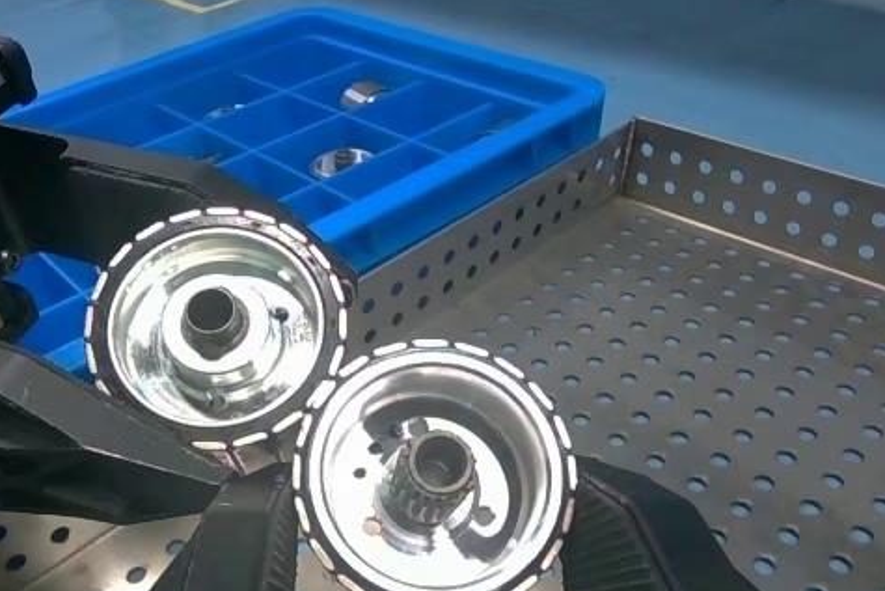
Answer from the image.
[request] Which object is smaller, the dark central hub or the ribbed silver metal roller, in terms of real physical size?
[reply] The dark central hub.
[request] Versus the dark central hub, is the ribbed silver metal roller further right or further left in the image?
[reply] Right.
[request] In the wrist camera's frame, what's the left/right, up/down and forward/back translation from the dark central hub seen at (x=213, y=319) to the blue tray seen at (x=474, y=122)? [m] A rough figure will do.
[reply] 0.09 m right / 0.15 m up / 0.30 m forward.
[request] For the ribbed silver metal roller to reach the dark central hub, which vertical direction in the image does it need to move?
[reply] Up.
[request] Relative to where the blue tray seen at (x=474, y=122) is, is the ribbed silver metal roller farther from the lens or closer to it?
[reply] Closer.
